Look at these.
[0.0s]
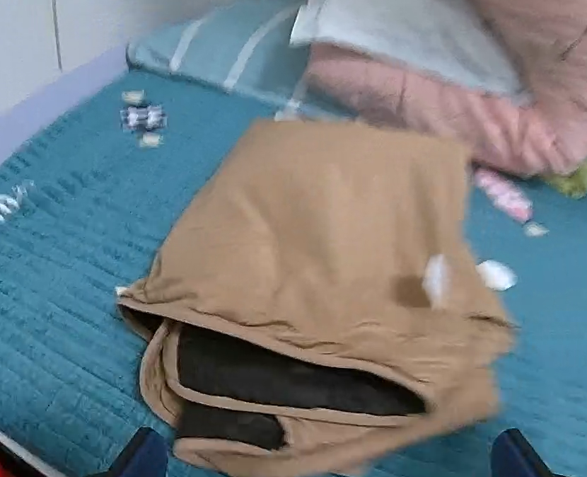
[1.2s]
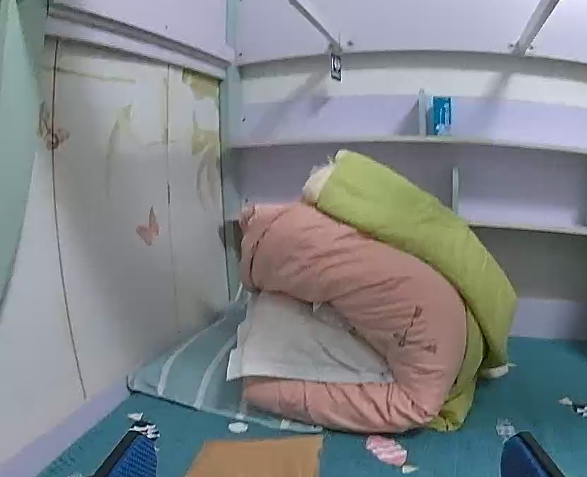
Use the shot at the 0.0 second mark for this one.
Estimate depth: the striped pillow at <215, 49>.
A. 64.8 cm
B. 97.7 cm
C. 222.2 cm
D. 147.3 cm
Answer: A
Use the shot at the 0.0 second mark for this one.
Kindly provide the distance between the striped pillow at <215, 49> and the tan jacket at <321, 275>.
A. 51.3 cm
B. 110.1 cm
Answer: A
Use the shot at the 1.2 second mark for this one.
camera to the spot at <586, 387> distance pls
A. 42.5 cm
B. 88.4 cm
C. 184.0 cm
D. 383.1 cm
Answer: B
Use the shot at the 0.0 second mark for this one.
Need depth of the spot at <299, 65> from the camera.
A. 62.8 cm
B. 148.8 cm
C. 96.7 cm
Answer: A
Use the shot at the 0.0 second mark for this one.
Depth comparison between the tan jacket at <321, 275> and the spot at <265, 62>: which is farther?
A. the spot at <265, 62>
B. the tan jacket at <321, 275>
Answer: A
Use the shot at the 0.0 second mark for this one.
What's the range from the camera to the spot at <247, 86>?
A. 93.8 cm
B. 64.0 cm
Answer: B
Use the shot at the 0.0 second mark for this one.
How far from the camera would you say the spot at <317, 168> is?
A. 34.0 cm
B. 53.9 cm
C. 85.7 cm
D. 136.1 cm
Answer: A
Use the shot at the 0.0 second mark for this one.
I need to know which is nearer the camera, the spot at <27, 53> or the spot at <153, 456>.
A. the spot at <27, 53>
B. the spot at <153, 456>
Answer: B
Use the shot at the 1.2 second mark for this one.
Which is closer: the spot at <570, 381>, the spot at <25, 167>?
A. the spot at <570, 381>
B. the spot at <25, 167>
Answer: B
